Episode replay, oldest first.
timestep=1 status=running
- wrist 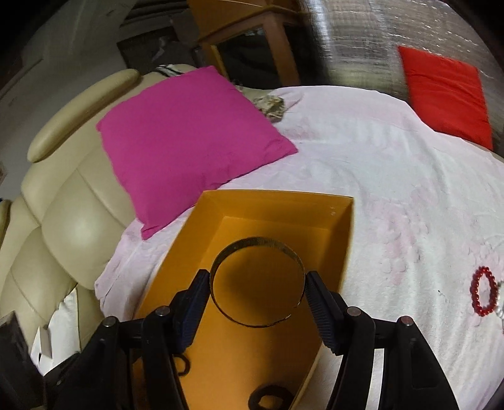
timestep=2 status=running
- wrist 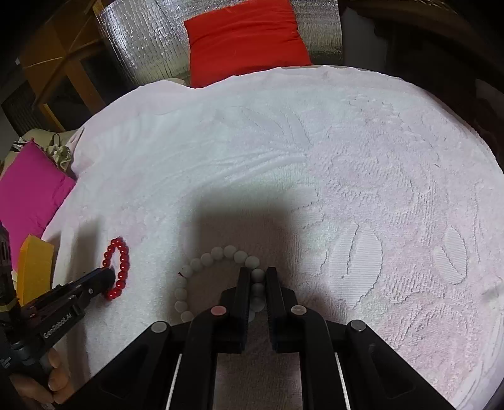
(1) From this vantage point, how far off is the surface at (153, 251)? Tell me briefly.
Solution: About 0.158 m.
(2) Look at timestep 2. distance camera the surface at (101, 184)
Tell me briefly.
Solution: Somewhere near 0.272 m.
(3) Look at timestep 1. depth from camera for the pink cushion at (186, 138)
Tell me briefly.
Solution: Looks like 0.345 m.
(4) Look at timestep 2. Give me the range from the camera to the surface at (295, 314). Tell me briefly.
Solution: It's about 0.076 m away.
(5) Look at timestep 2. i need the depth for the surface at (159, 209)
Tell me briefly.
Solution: I'd estimate 0.183 m.
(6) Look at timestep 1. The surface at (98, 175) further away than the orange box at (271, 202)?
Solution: Yep.
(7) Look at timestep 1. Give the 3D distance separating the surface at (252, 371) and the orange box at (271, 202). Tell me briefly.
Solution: Close to 0.195 m.
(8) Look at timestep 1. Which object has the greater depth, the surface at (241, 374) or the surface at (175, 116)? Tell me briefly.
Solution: The surface at (175, 116) is the more distant one.
